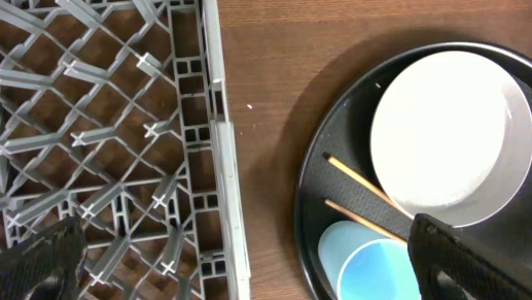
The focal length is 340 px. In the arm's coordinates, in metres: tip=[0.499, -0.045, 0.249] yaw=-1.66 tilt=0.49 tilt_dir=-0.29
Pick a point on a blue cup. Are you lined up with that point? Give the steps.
Blue cup: at (366, 264)
Where the gripper would land: (227, 165)
Gap right in the picture ≈ 0.139 m
Gap up in the picture ≈ -0.106 m
Picture right, in the arm's axes = (cos(yaw), sin(yaw)) = (cos(-1.66), sin(-1.66)) = (-0.089, -0.996)
Picture up, in the arm's axes = (-sin(yaw), cos(yaw)) = (0.996, -0.089)
Move = gap right × picture right + gap up × picture up = 0.139 × (-0.089, -0.996) + (-0.106) × (0.996, -0.089) = (-0.118, -0.129) m
New position = tip + move = (0.499, -0.045) + (-0.118, -0.129) = (0.381, -0.174) m
Length of the move = √((-0.118)² + (-0.129)²) = 0.175 m
Lined up (within 0.02 m)? 0.175 ≥ 0.02, so no
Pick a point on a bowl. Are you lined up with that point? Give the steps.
Bowl: at (453, 129)
Where the gripper would land: (227, 165)
Gap right in the picture ≈ 0.255 m
Gap up in the picture ≈ 0.025 m
Picture right, in the arm's axes = (cos(yaw), sin(yaw)) = (cos(-1.66), sin(-1.66)) = (-0.089, -0.996)
Picture up, in the arm's axes = (-sin(yaw), cos(yaw)) = (0.996, -0.089)
Move = gap right × picture right + gap up × picture up = 0.255 × (-0.089, -0.996) + 0.025 × (0.996, -0.089) = (0.002, -0.256) m
New position = tip + move = (0.499, -0.045) + (0.002, -0.256) = (0.501, -0.301) m
Length of the move = √(0.002² + (-0.256)²) = 0.256 m
Lined up (within 0.02 m)? 0.256 ≥ 0.02, so no
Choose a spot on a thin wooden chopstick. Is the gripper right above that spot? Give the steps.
Thin wooden chopstick: at (344, 210)
Where the gripper would land: (227, 165)
Gap right in the picture ≈ 0.129 m
Gap up in the picture ≈ -0.063 m
Picture right, in the arm's axes = (cos(yaw), sin(yaw)) = (cos(-1.66), sin(-1.66)) = (-0.089, -0.996)
Picture up, in the arm's axes = (-sin(yaw), cos(yaw)) = (0.996, -0.089)
Move = gap right × picture right + gap up × picture up = 0.129 × (-0.089, -0.996) + (-0.063) × (0.996, -0.089) = (-0.074, -0.123) m
New position = tip + move = (0.499, -0.045) + (-0.074, -0.123) = (0.425, -0.168) m
Length of the move = √((-0.074)² + (-0.123)²) = 0.144 m
Lined up (within 0.02 m)? 0.144 ≥ 0.02, so no
